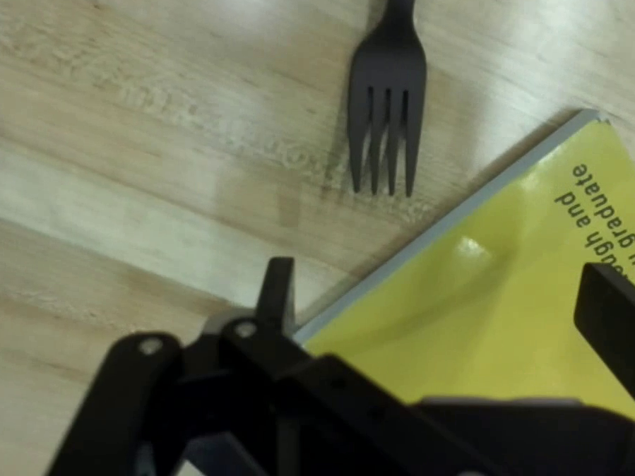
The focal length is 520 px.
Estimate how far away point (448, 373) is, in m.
0.194
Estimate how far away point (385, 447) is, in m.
0.073
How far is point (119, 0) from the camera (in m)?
0.159
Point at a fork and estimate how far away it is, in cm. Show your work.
Pixel: (388, 66)
Endpoints: (347, 79), (425, 83)
Size in the image = √((425 - 347)² + (83 - 79)²) = 78 px
True size ≈ 2.6 cm
Distance from the camera = focal length × true size / size in the image = 520 × 2.6 / 78 = 17.3 cm
